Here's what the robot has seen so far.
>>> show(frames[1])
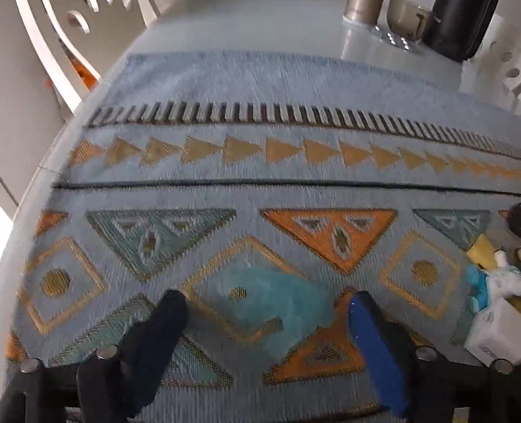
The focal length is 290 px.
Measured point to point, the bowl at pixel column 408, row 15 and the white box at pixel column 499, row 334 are 56.0 cm apart.
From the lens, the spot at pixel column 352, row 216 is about 15.8 cm away.
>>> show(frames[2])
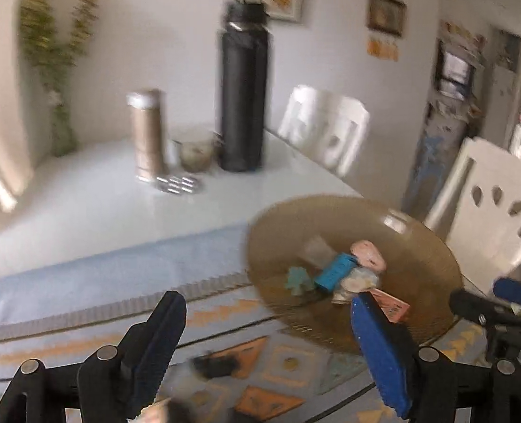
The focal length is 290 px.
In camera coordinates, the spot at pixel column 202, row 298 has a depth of 33.2 cm.
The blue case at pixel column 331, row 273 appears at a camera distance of 36.1 cm.
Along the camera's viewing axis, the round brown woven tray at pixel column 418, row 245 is 36.0 cm out.
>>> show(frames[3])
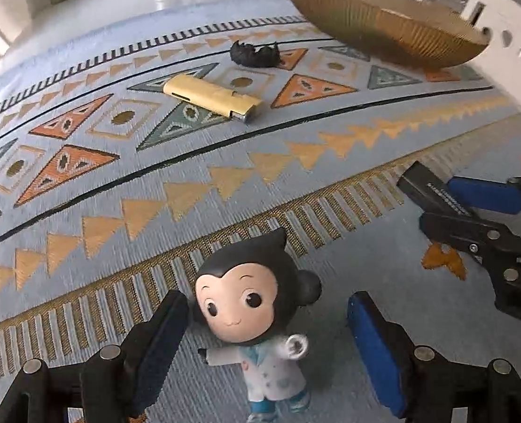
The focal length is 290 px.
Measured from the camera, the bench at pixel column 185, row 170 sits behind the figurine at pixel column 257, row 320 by 7.5 cm.
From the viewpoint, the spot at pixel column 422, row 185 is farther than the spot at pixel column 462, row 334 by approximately 4.0 cm.
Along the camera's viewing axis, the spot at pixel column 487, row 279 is 13.3 cm out.
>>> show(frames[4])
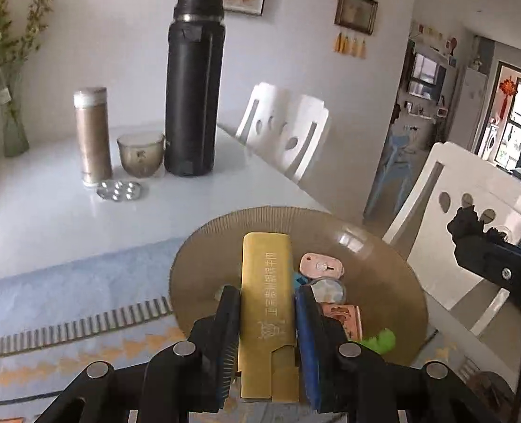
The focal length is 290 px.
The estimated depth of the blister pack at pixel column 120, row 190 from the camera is 50.9 cm.
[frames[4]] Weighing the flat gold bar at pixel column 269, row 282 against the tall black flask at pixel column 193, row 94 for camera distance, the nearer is the flat gold bar.
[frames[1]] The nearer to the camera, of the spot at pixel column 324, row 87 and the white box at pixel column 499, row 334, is the white box at pixel column 499, row 334.
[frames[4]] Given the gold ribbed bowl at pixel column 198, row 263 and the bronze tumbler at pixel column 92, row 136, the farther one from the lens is the bronze tumbler.
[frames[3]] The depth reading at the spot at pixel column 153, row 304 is 12.0 cm.
